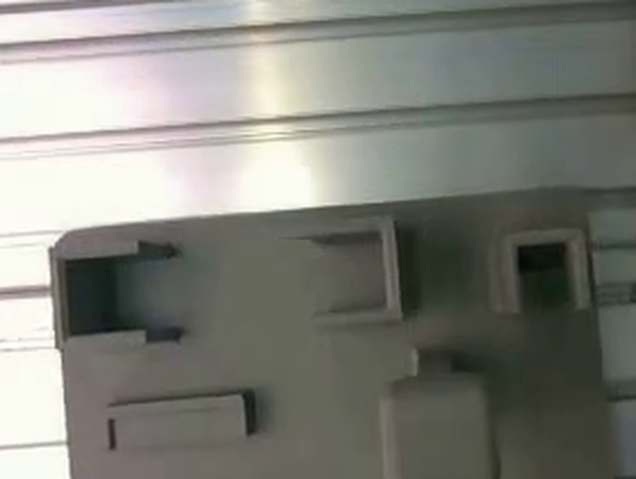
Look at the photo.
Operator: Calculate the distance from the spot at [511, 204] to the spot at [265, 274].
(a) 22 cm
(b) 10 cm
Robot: b
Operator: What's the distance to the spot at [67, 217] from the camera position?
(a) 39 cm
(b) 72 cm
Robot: a
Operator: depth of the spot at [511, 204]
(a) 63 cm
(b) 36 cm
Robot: b
